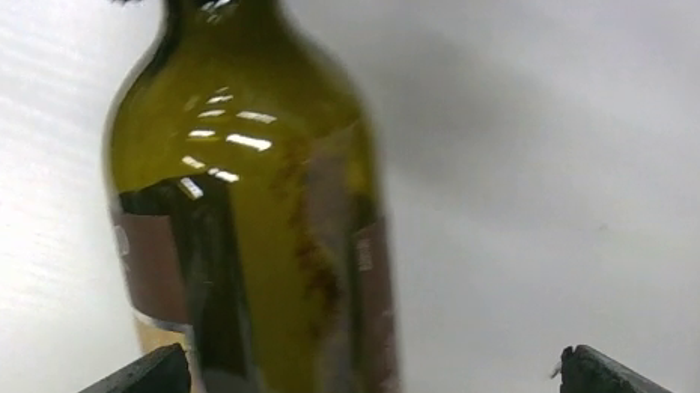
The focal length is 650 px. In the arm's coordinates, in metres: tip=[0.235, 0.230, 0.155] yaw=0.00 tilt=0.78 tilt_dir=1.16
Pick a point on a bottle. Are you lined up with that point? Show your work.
Bottle: at (258, 313)
Going straight down, the gripper lands at: (350, 340)
Error right in the image ≈ -0.023 m
Error up in the image ≈ 0.009 m
Image right, in the arm's axes = (cos(yaw), sin(yaw)) = (cos(0.00), sin(0.00)) = (1.000, 0.000)
Image up, in the arm's axes = (-sin(yaw), cos(yaw)) = (0.000, 1.000)
Move = error right * image right + error up * image up = -0.023 * (1.000, 0.000) + 0.009 * (0.000, 1.000) = (-0.023, 0.009) m
Goal = tip + move = (0.235, 0.230) + (-0.023, 0.009) = (0.212, 0.239) m
Length of the move = sqrt((-0.023)^2 + 0.009^2) = 0.025 m
Lined up (within 0.02 m)? 0.025 >= 0.02, so no
